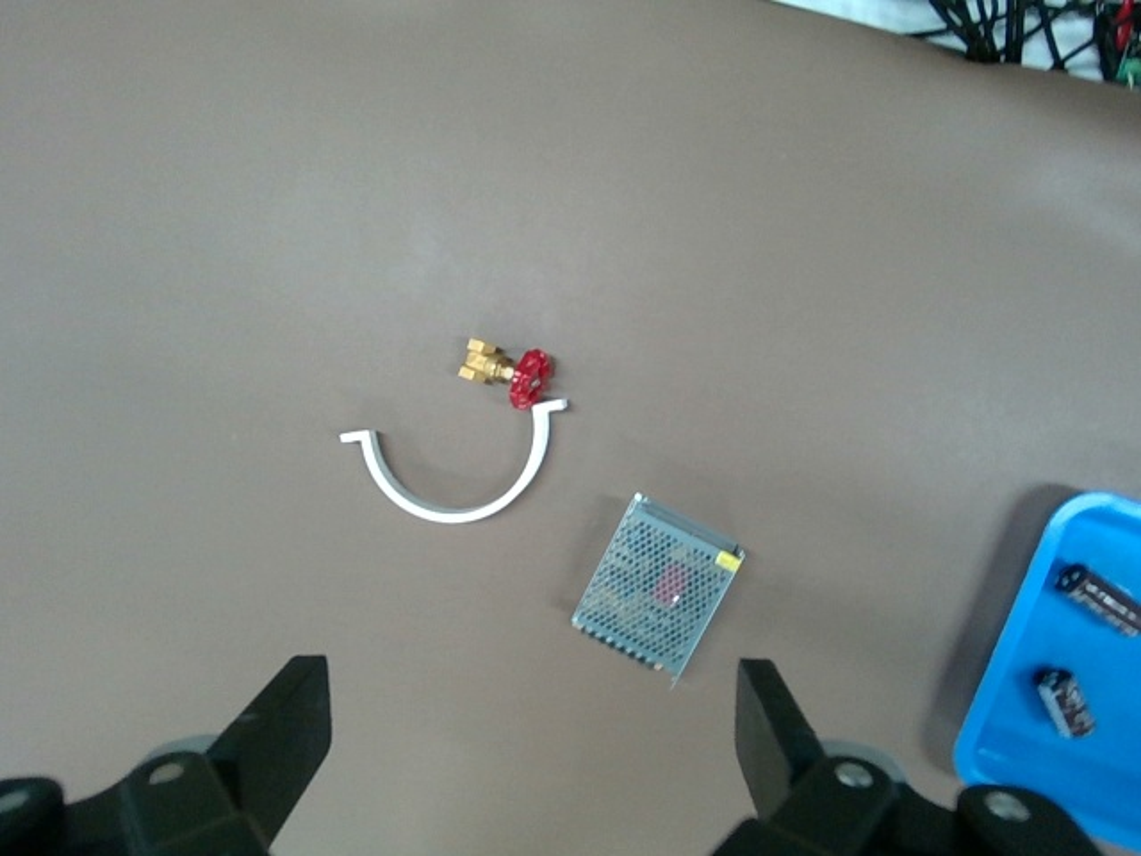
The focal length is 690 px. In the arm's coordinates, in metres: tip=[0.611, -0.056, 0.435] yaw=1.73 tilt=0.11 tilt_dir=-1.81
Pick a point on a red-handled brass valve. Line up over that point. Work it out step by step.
Red-handled brass valve: at (485, 366)
Going straight down, the gripper lands at: (616, 483)
Offset right in the image ≈ -0.106 m
Offset up in the image ≈ 0.102 m
Image right, in the arm's axes = (cos(yaw), sin(yaw)) = (cos(1.73), sin(1.73)) = (-0.159, 0.987)
Image up, in the arm's axes = (-sin(yaw), cos(yaw)) = (-0.987, -0.159)
Move = offset right × image right + offset up × image up = -0.106 × (-0.159, 0.987) + 0.102 × (-0.987, -0.159) = (-0.084, -0.121) m
New position = tip + move = (0.611, -0.056) + (-0.084, -0.121) = (0.527, -0.177) m
Distance to move = √((-0.084)² + (-0.121)²) = 0.147 m
Lined up to begin with (within 0.02 m)? 0.147 ≥ 0.02, so no
